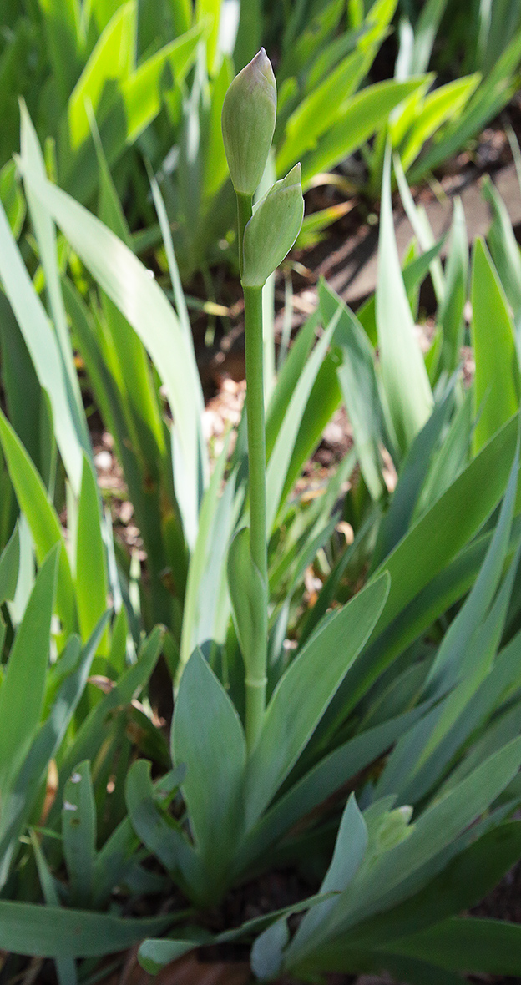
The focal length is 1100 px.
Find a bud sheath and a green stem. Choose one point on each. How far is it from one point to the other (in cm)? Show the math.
Bud sheath: pixel (250, 123), depth ~ 41.6 cm
Green stem: pixel (255, 508), depth ~ 53.6 cm
Difference in the image plane ~ 14.7 cm
Depth difference = 53.6 - 41.6 = 12.0 cm
Total distance = sqrt(difference in the image plane**2 + depth difference**2) = sqrt(14.7**2 + 12.0**2) = 19.0 cm
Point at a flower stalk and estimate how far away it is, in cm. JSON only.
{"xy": [257, 265], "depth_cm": 44.1}
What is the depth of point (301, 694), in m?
0.717
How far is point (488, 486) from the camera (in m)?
0.762
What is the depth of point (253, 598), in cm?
61.7
